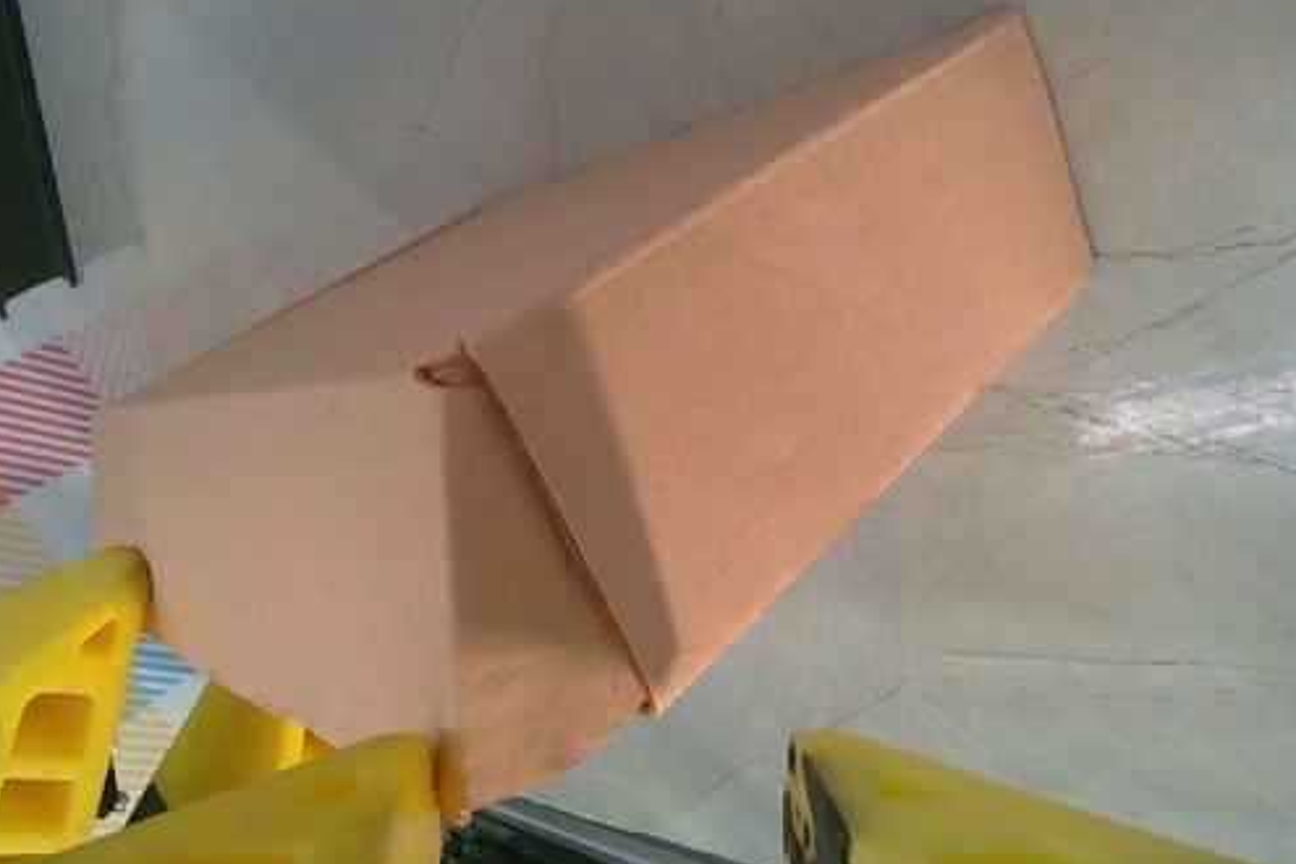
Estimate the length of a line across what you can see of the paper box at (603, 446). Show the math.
True size ≈ 14.2 cm
Endpoints: (197, 661), (1074, 197)
Apparent size = √((1074 - 197)² + (661 - 197)²) = 992 px
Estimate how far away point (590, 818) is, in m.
0.44
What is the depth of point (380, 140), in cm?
27.4
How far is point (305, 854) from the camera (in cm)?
6.9
